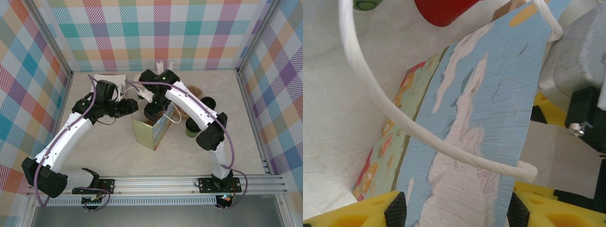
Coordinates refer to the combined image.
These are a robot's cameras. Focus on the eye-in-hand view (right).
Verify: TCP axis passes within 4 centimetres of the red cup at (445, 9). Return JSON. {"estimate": false}
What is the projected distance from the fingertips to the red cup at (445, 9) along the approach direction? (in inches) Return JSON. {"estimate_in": 12.3}
